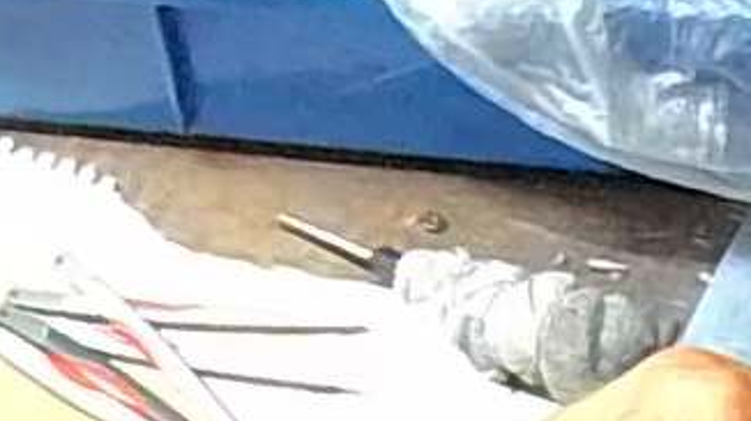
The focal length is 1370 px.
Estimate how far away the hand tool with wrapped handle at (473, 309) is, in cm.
36.9
